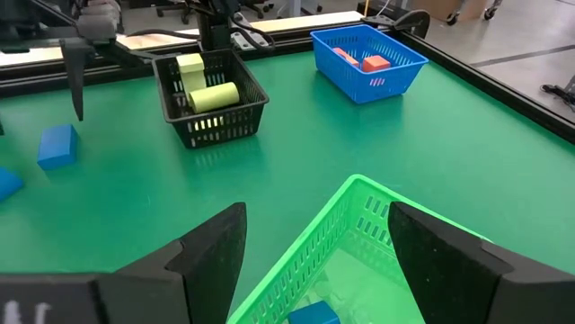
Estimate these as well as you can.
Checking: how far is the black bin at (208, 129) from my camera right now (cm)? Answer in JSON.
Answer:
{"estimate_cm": 31.3}
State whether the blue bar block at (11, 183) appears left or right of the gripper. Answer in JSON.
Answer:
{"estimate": "left"}
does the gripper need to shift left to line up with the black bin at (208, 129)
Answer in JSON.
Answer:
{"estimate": true}
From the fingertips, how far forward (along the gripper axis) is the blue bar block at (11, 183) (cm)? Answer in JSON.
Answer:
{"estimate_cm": 15.6}
